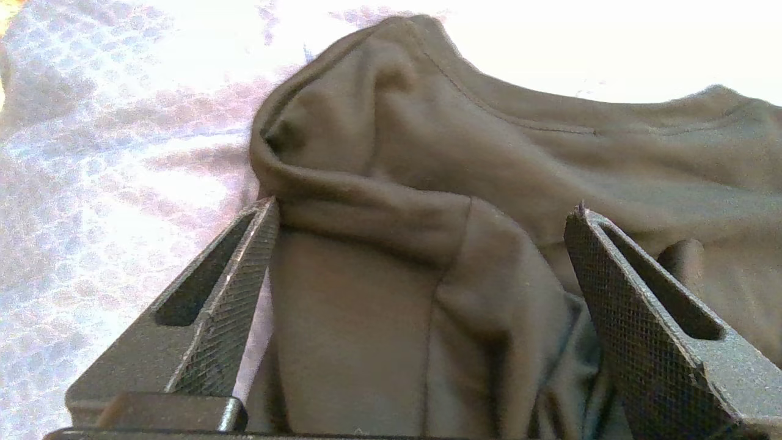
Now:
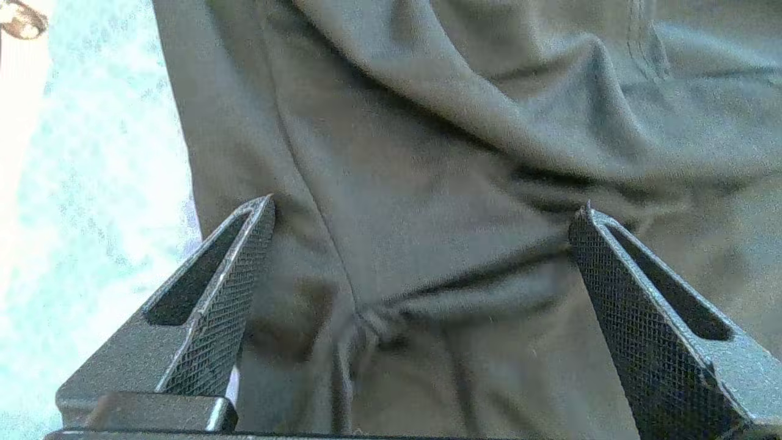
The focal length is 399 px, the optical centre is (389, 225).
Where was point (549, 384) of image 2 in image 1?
out of view
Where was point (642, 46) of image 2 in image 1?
hidden
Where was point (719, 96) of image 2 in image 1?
hidden
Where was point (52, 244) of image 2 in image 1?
out of view
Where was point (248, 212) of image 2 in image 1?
on the gripper
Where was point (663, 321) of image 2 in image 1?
on the gripper
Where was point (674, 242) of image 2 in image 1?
out of view
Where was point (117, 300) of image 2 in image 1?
out of view
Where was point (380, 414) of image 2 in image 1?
out of view
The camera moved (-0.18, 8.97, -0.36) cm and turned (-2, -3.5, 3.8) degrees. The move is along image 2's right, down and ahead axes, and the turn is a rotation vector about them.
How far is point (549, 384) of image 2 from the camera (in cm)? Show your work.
Match in image 1: out of view, so can't triangulate
Depth by eye ≈ 13.4 cm
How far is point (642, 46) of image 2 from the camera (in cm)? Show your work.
Match in image 1: hidden, so can't triangulate
Depth by eye ≈ 15.0 cm
